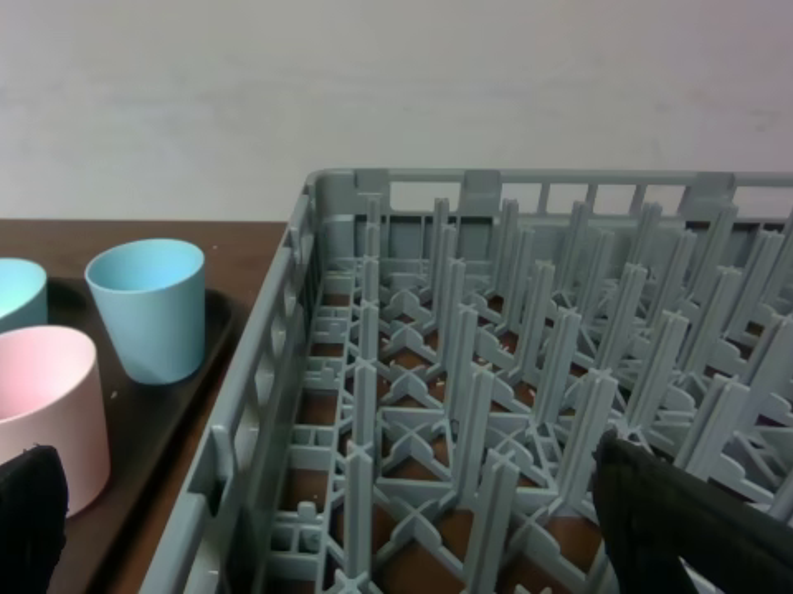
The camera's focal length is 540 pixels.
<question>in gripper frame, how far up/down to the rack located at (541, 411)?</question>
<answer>down: 122 mm</answer>
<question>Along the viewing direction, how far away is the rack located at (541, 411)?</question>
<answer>approximately 313 mm</answer>
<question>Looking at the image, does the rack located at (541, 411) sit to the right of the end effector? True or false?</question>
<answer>true</answer>
